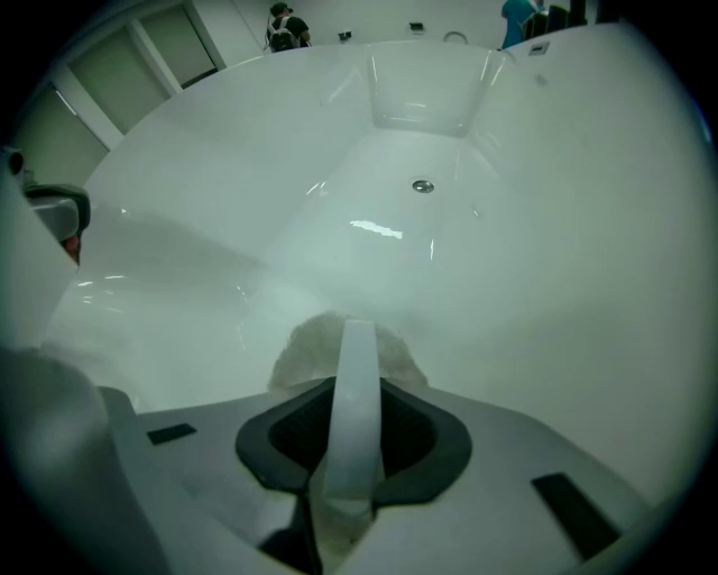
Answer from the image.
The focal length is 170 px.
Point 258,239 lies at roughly 0.422 metres from the camera.
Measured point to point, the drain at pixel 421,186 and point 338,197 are 0.251 metres apart.
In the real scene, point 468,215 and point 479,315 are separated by 0.268 metres, point to point.
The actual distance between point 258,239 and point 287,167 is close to 0.263 metres.
